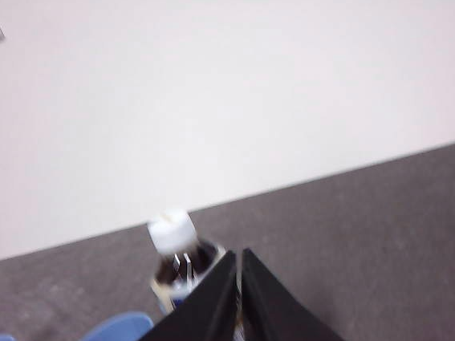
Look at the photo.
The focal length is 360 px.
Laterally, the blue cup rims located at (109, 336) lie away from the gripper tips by 12 centimeters left.
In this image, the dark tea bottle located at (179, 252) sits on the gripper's left.
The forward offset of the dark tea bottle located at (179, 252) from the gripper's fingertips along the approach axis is 11 centimeters.
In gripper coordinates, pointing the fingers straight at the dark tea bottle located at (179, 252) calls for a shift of 4 centimeters left and 7 centimeters down.
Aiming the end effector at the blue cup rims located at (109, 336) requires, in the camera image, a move down.
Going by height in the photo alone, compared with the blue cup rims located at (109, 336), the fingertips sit higher.
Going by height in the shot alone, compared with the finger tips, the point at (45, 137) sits higher.
